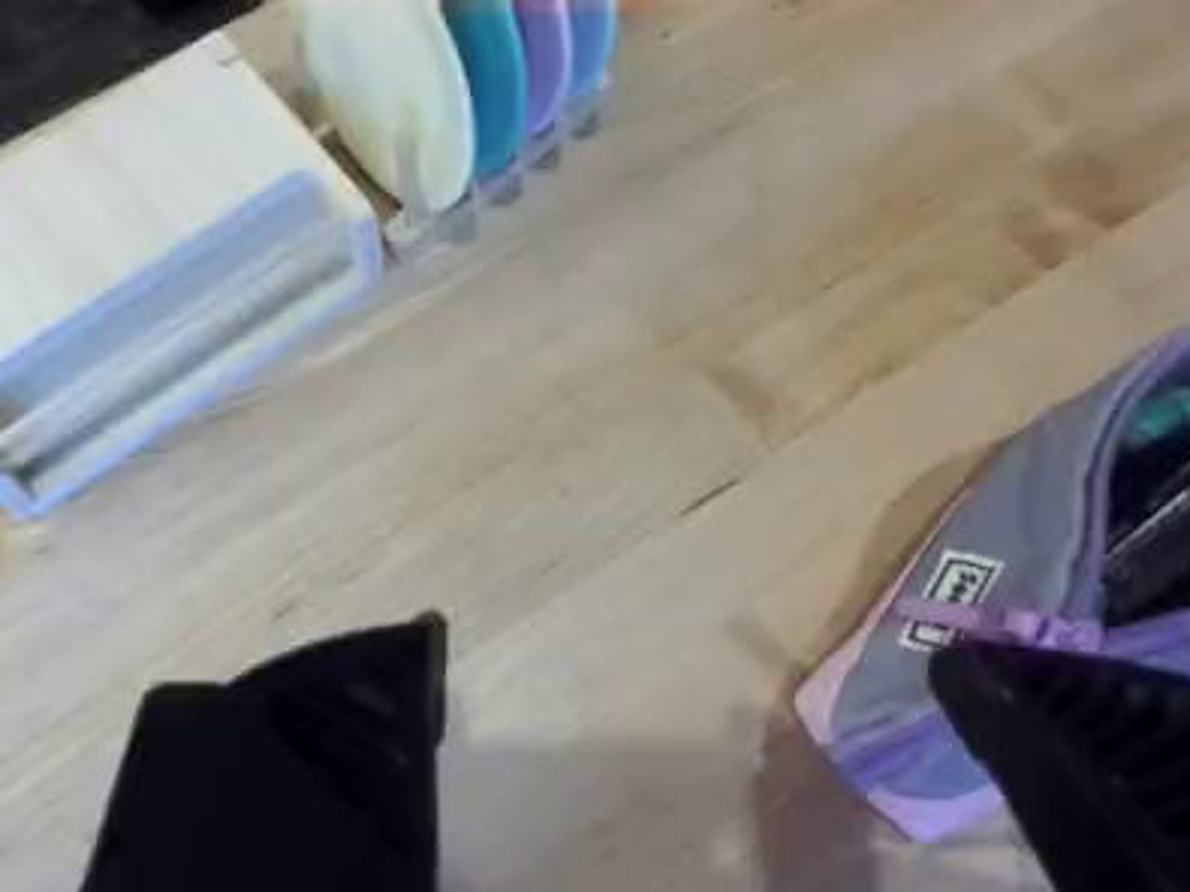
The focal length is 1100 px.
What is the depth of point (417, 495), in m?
0.448
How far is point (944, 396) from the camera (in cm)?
45.4
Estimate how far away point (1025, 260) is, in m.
0.471
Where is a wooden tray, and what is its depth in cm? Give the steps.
Pixel: (112, 287)
Edge pixels: (28, 135), (208, 403)
Size in pixels = √((208 − 28)² + (403 − 135)²) = 323 px
True size ≈ 12.8 cm
Depth = focal length × true size ÷ size in pixels = 1100 × 12.8 ÷ 323 = 43.6 cm
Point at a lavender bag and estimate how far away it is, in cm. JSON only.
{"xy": [1061, 604], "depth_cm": 33.6}
